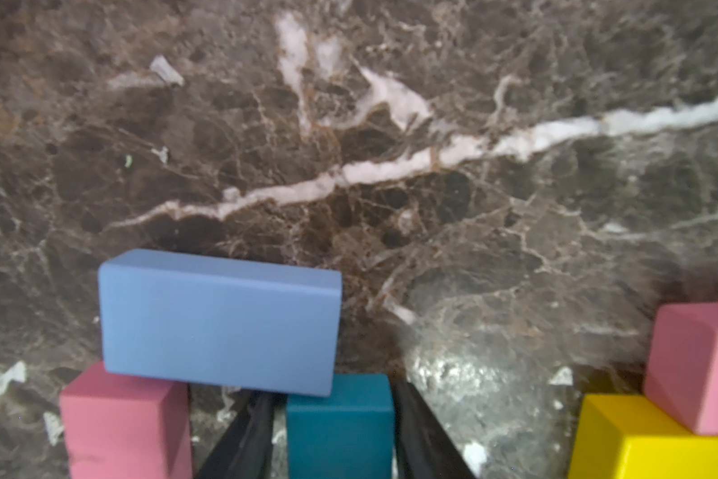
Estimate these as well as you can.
Seen from the gripper's frame, the fingertips reach the light-blue block @ (220, 322) by moving 0.028 m left, 0.034 m up and 0.005 m back.
From the fingertips, the distance to the teal block @ (337, 431) comes to 0.014 m.
